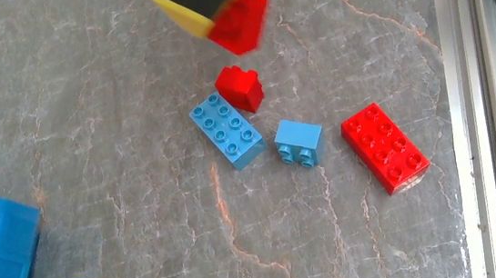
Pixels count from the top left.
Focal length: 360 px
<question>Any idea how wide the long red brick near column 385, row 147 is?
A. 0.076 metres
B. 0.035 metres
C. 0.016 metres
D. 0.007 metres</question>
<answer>B</answer>
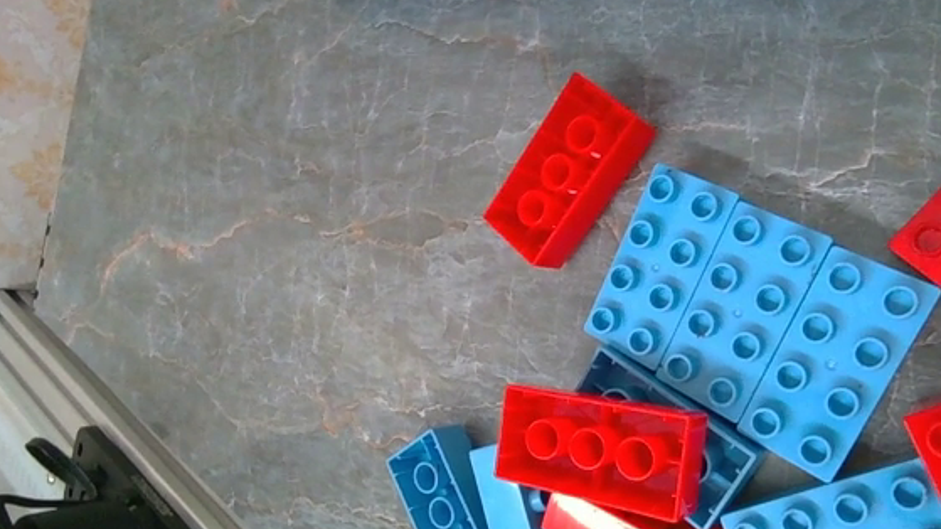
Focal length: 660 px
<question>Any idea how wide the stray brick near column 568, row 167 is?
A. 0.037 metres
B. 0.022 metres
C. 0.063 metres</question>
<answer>A</answer>
